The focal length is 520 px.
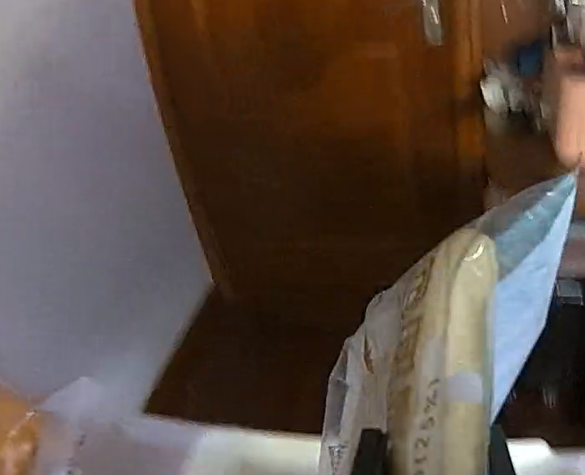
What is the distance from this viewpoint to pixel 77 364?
1.161 m

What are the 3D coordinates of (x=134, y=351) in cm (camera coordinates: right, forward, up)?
(-45.8, 137.9, -30.1)

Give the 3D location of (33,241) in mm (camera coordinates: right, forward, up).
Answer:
(-591, 1054, 12)

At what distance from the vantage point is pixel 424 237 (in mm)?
1476

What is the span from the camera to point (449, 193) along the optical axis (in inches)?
53.98

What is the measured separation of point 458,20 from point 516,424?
101.9 centimetres

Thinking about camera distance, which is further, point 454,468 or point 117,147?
point 117,147

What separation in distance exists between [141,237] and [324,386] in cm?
67.0

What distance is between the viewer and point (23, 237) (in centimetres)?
102.5

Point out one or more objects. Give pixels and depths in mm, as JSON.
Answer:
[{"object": "wooden cabinet", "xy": [295, 68], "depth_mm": 1316}, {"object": "beige packet", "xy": [441, 403], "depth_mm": 88}]

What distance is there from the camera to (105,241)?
1.290 meters

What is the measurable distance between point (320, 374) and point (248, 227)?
1.736 feet

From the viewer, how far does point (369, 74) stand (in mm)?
1263

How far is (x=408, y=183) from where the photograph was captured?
1.396 metres

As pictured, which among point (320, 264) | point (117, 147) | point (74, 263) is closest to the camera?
point (74, 263)

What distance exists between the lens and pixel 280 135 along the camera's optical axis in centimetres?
144.5

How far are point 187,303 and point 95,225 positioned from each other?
0.500 m

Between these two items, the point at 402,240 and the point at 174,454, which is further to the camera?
the point at 402,240
